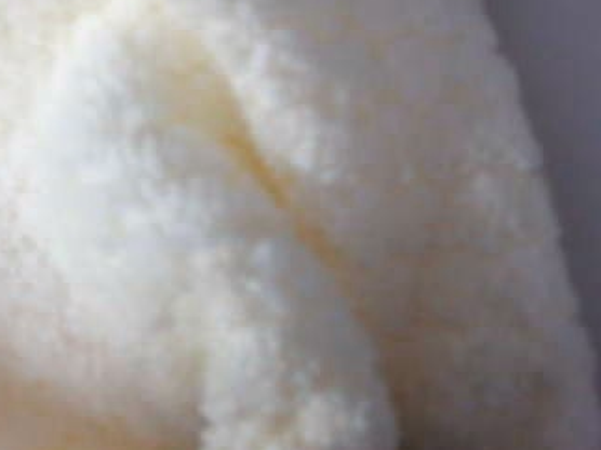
Tell me how far into the scene pixel x=600, y=235 sits, measured from the camera. Report lengths in mm. Use a full sentence.
The depth of pixel x=600, y=235 is 85mm.
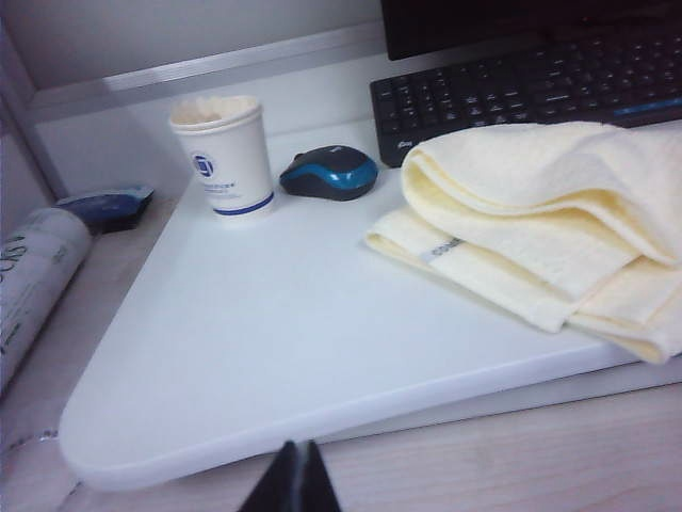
Tell me how far into the scene pixel x=619, y=425 sits, measured from the camera. Report lengths in mm. Use a full sentence.
The depth of pixel x=619, y=425 is 260mm.
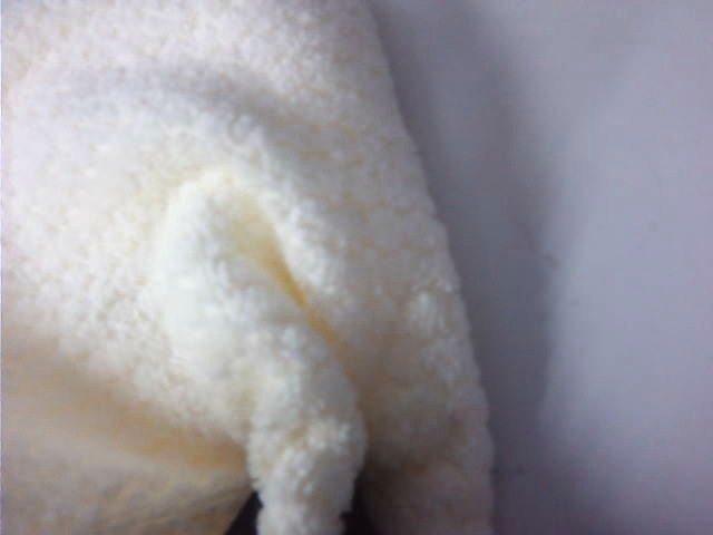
Tell me how far into the scene pixel x=406, y=108 sits, measured from the camera. Report lengths in mm. Use a full sentence.
The depth of pixel x=406, y=108 is 127mm.
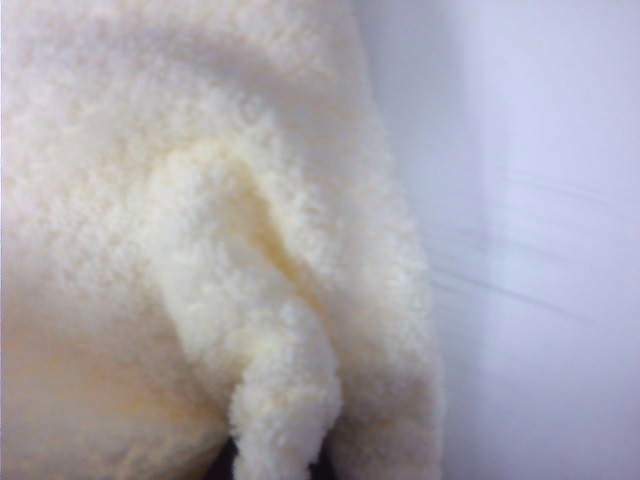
Tell me how far into the scene pixel x=148, y=108 sits, measured from the camera. Report lengths in mm. Use a full sentence.
The depth of pixel x=148, y=108 is 117mm.
